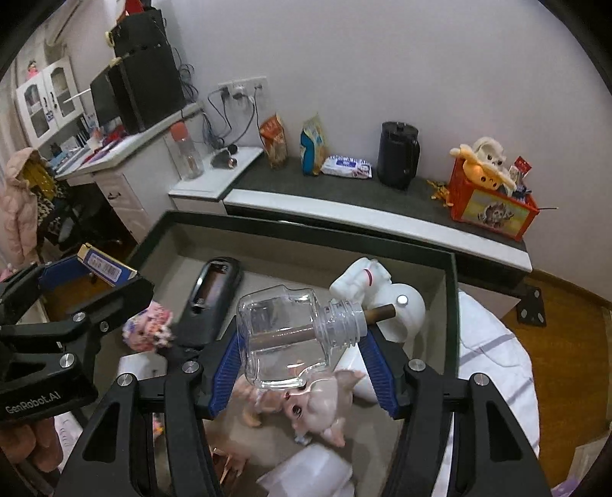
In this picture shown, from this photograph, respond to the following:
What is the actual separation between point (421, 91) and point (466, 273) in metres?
0.650

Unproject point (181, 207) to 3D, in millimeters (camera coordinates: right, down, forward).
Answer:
(-539, -244, 940)

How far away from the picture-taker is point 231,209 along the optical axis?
85.2 cm

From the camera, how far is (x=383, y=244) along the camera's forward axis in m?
0.170

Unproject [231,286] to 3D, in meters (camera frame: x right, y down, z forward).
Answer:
(-0.063, 0.022, 0.203)

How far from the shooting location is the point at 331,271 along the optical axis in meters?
0.206

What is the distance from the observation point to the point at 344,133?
82.6 centimetres

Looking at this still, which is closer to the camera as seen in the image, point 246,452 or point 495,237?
point 246,452

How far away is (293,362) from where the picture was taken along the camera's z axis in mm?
100

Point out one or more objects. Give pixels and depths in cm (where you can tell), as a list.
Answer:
- clear glass bottle (283,336)
- brown stick (380,313): 10.2 cm

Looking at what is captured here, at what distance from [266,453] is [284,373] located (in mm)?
91

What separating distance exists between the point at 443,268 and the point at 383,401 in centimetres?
12.8

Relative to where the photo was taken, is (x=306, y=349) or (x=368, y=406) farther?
(x=368, y=406)

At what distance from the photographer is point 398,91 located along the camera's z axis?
61.3 cm

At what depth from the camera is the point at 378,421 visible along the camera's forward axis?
134mm

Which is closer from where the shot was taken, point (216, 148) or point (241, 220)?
point (241, 220)

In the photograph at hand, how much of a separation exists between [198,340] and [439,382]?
0.174m

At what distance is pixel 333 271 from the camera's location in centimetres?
20.5
